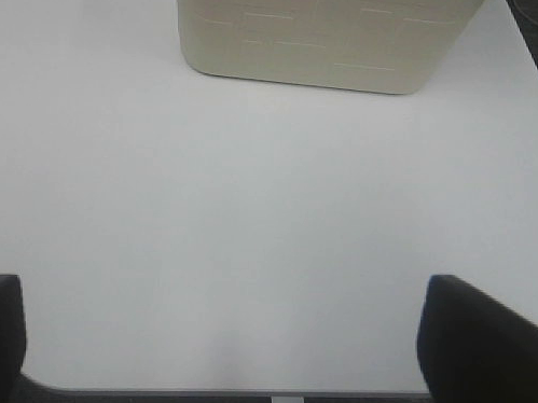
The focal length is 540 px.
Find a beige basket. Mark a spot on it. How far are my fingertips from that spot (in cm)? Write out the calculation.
Where the fingertips would meet: pixel (223, 313), depth ≈ 12.0 cm
Beige basket: pixel (355, 11), depth ≈ 35.2 cm
Ahead = object depth - fingertip depth = 35.2 - 12.0 = 23.2 cm
Right of the fingertips ≈ 8.6 cm
Down from the fingertips ≈ -13.7 cm
Straight-line distance = sqrt(ahead^2 + right^2 + down^2) = sqrt(23.2^2 + 8.6^2 + (-13.7)^2) = 28.3 cm
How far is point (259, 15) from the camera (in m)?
0.364
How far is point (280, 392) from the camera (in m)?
0.288
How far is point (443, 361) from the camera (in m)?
0.110
